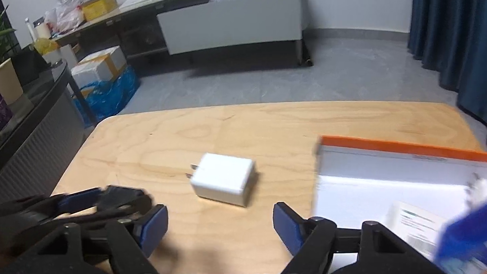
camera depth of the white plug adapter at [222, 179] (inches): 8.4
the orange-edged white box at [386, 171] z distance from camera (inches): 7.4
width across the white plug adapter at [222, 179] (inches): 2.1
